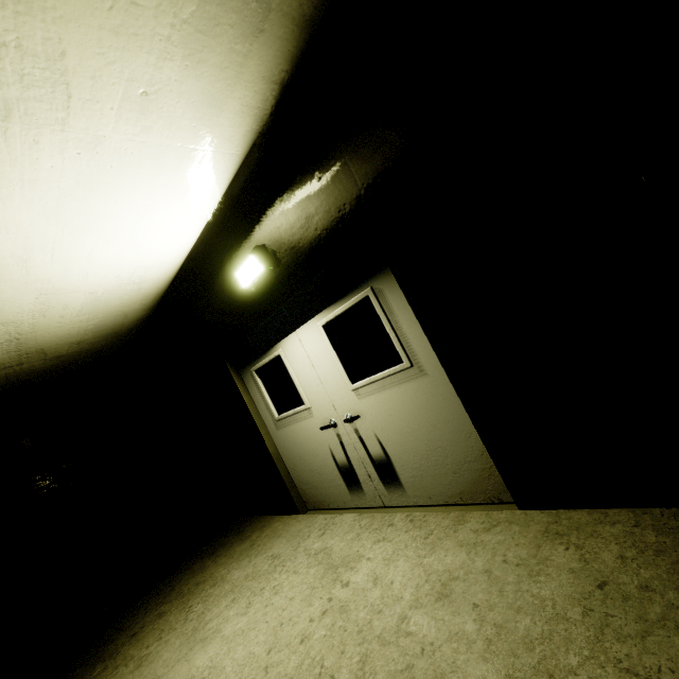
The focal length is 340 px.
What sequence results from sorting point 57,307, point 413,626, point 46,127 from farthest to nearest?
point 57,307 → point 413,626 → point 46,127

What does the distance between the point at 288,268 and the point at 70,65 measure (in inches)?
80.4

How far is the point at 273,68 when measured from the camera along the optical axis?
7.14 feet

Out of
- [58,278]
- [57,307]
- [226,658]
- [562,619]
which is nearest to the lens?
[562,619]

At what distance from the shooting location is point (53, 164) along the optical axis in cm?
207

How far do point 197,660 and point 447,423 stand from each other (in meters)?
2.80

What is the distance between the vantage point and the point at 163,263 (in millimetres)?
3787

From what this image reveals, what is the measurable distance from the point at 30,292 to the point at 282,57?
2.98m

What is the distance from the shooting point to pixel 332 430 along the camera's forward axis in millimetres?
3883

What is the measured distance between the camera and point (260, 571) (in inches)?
145

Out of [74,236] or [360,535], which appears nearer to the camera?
[74,236]

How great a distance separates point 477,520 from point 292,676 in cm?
165

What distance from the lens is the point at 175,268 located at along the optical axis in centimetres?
403

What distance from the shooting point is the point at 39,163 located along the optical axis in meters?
2.02

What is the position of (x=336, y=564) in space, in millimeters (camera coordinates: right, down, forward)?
(-24, 2043, 3076)

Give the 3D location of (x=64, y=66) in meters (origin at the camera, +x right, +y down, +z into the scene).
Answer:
(-1.32, -1.31, 1.63)

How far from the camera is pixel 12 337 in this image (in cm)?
370

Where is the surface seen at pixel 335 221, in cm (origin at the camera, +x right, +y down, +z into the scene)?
(-3, -100, 288)

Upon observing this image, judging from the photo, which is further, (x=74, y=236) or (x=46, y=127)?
(x=74, y=236)

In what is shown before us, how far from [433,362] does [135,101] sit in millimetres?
2635

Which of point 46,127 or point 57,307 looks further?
point 57,307

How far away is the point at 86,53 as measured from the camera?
1.62 metres

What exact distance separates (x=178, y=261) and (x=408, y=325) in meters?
2.76
